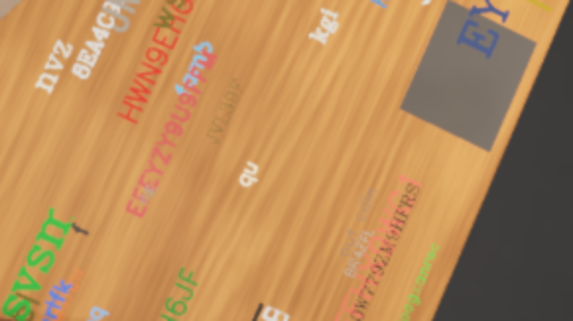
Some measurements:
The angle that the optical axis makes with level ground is 80°.
